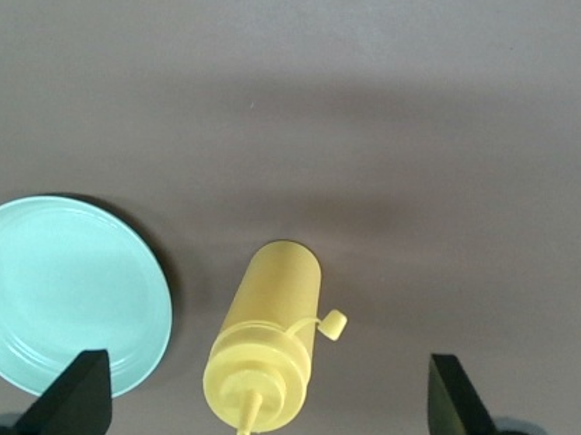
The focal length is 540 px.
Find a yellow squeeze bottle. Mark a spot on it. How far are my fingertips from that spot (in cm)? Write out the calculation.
Where the fingertips would meet: pixel (274, 367), depth ≈ 16.4 cm
Yellow squeeze bottle: pixel (258, 369), depth ≈ 30.8 cm
Ahead = object depth - fingertip depth = 30.8 - 16.4 = 14.4 cm
Right of the fingertips ≈ -1.9 cm
Down from the fingertips ≈ 5.4 cm
Straight-line distance = √(ahead² + right² + down²) = √(14.4² + (-1.9)² + 5.4²) = 15.5 cm
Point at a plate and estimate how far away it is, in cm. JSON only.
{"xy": [56, 280], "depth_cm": 48.6}
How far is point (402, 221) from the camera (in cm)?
45.8
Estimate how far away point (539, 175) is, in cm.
44.1
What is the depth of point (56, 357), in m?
0.50
